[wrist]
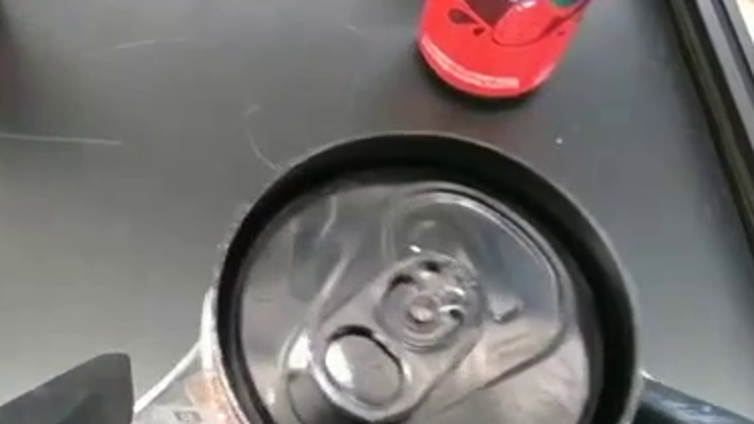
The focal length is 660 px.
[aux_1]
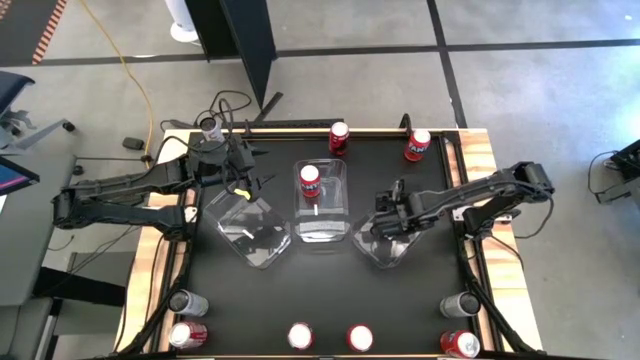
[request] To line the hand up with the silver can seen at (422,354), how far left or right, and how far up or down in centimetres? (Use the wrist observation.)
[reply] 0.6 centimeters right / 1.9 centimeters up
